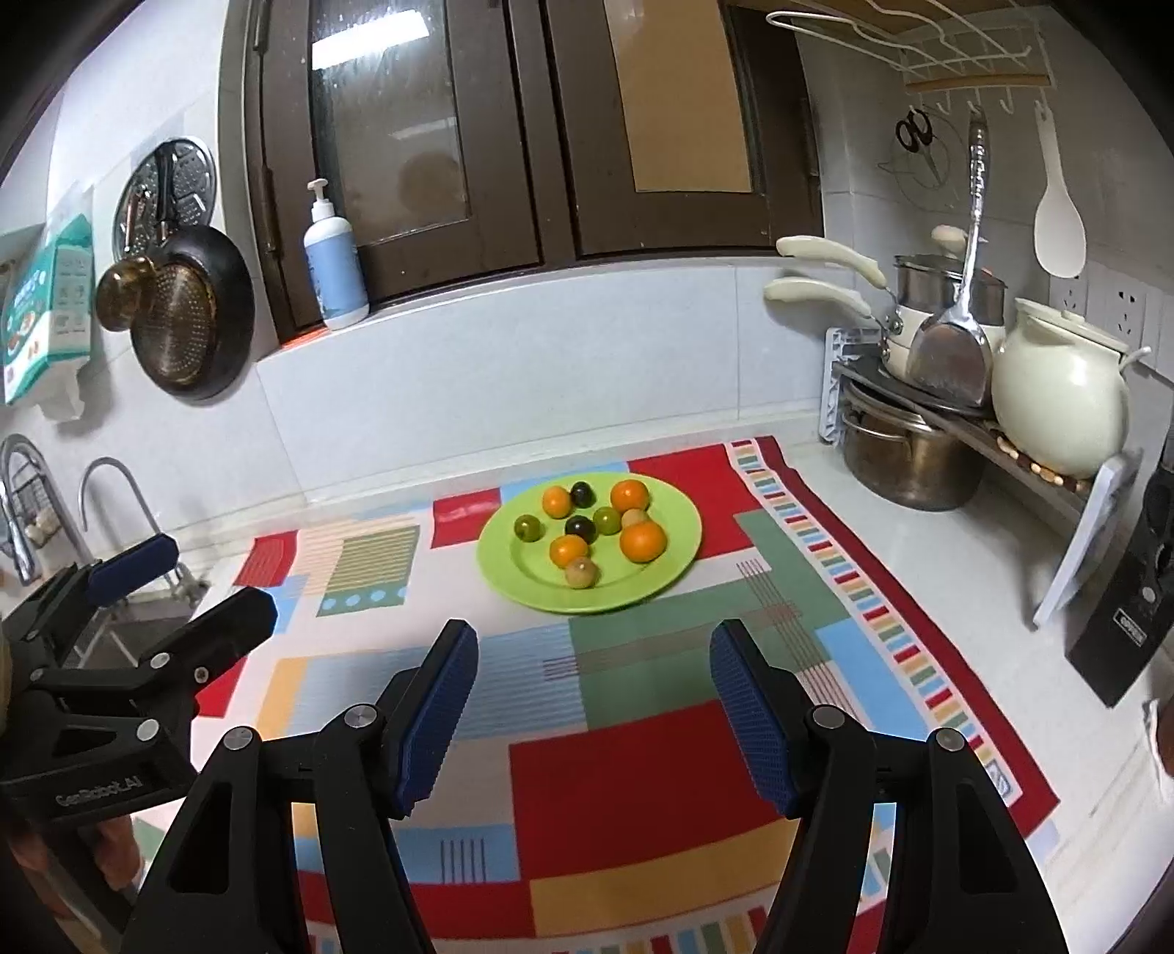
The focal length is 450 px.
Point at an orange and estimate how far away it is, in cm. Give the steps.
Location: (642, 541)
Opposite edges: (620, 549), (665, 535)
Size in pixels = sqrt((665 - 620)^2 + (549 - 535)^2) = 47 px
Real size ≈ 4.2 cm
Distance from the camera = focal length * real size / size in pixels = 450 * 4.2 / 47 = 40.2 cm
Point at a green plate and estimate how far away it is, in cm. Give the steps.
Location: (515, 568)
Opposite edges: (478, 563), (700, 522)
Size in pixels = sqrt((700 - 478)^2 + (563 - 522)^2) = 226 px
Real size ≈ 21.8 cm
Distance from the camera = focal length * real size / size in pixels = 450 * 21.8 / 226 = 43.4 cm
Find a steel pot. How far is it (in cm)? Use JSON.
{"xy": [899, 455], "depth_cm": 41.3}
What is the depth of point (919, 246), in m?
0.429
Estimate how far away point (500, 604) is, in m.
0.396
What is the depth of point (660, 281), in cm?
46.1
